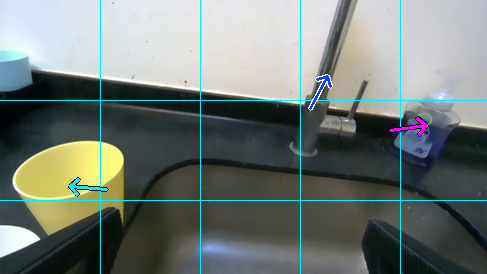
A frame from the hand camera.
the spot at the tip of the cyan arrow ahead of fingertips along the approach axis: 111 mm
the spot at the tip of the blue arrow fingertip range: 305 mm
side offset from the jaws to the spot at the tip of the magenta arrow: 292 mm to the right
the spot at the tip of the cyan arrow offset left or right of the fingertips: 164 mm to the left
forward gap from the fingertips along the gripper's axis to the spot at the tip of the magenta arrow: 299 mm
